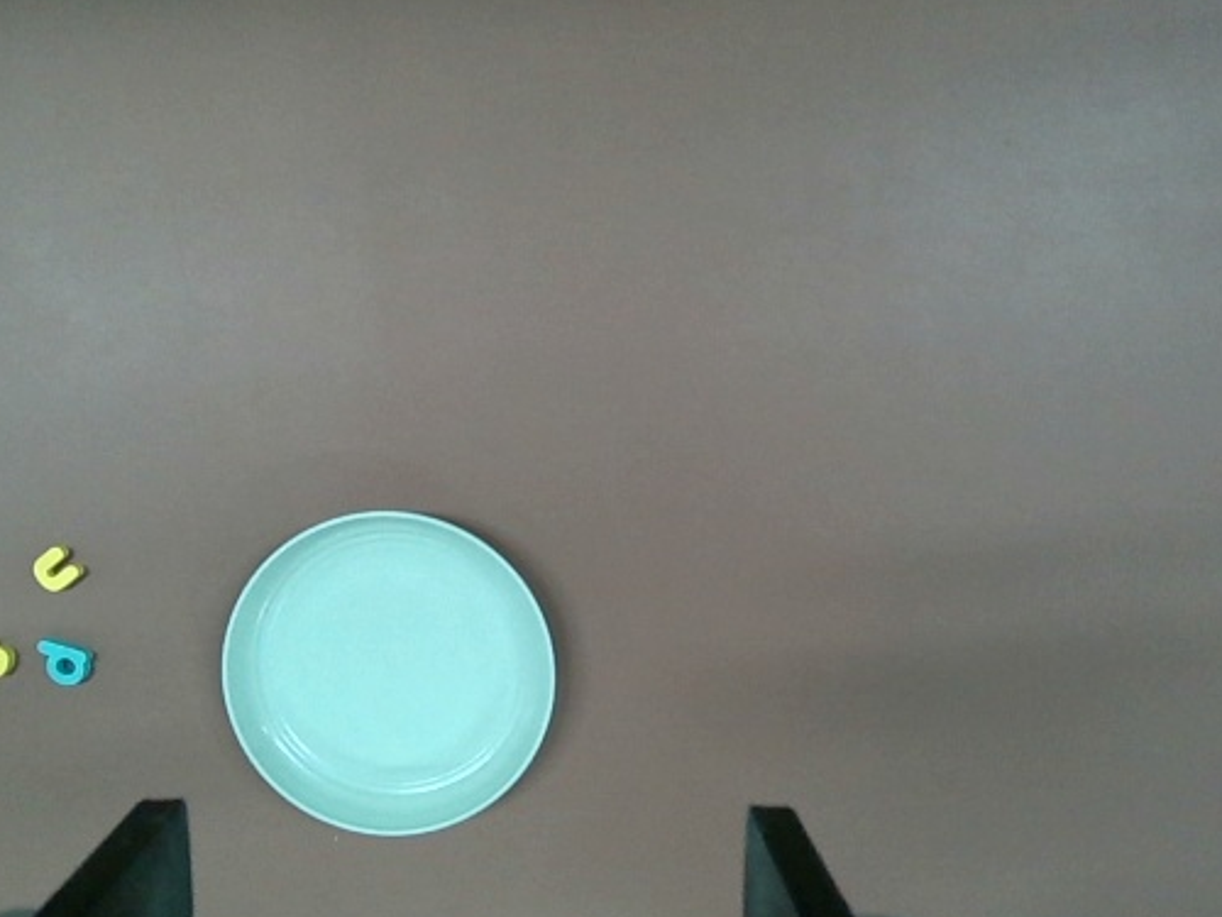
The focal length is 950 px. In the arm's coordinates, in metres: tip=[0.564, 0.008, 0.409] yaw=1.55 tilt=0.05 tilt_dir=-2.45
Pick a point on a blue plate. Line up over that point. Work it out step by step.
Blue plate: at (389, 651)
Where the gripper would land: (535, 527)
Gap right in the picture ≈ -0.089 m
Gap up in the picture ≈ -0.076 m
Picture right, in the arm's axes = (cos(yaw), sin(yaw)) = (cos(1.55), sin(1.55)) = (0.021, 1.000)
Picture up, in the arm's axes = (-sin(yaw), cos(yaw)) = (-1.000, 0.021)
Move = gap right × picture right + gap up × picture up = -0.089 × (0.021, 1.000) + (-0.076) × (-1.000, 0.021) = (0.074, -0.091) m
Target = tip + move = (0.564, 0.008) + (0.074, -0.091) = (0.638, -0.083) m
Length of the move = √(0.074² + (-0.091)²) = 0.117 m
Lined up before moving (within 0.02 m)? 0.117 ≥ 0.02, so no
